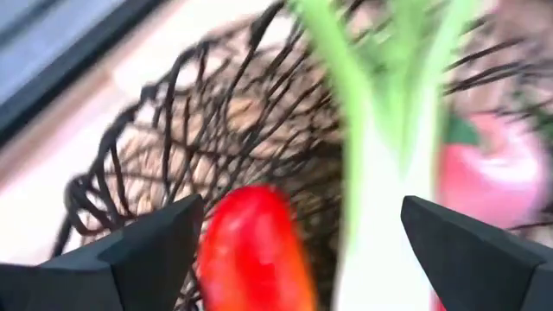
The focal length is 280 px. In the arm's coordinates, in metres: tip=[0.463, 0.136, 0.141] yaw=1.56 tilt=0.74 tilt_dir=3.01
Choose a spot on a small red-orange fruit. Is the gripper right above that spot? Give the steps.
Small red-orange fruit: at (255, 250)
Going straight down, the gripper lands at: (286, 227)
Error right in the picture ≈ -0.017 m
Error up in the picture ≈ -0.013 m
Picture right, in the arm's axes = (cos(yaw), sin(yaw)) = (cos(1.56), sin(1.56)) = (0.011, 1.000)
Picture up, in the arm's axes = (-sin(yaw), cos(yaw)) = (-1.000, 0.011)
Move = error right × picture right + error up × picture up = -0.017 × (0.011, 1.000) + (-0.013) × (-1.000, 0.011) = (0.013, -0.017) m
New position = tip + move = (0.463, 0.136) + (0.013, -0.017) = (0.476, 0.119) m
Length of the move = √(0.013² + (-0.017)²) = 0.021 m
Lined up (within 0.02 m)? 0.021 ≥ 0.02, so no
